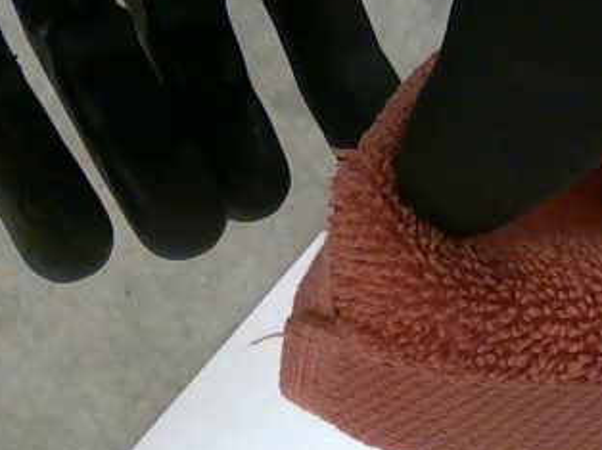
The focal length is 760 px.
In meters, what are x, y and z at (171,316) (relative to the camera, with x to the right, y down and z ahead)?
(-0.119, 0.085, 0.681)

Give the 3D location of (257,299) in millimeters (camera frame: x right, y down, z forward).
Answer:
(-42, 72, 711)

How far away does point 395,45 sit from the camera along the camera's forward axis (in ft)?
2.485

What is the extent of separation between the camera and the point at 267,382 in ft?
1.849

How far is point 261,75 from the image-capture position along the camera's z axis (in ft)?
2.323

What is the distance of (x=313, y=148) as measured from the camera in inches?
28.70

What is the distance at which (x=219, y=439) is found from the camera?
55.1cm

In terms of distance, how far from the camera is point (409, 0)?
76.2 centimetres

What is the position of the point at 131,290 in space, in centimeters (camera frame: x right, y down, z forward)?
(-15.2, 5.9, 66.6)

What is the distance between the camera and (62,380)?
2.118 ft

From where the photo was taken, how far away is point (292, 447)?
0.462 meters

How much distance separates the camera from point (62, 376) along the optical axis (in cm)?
64.5
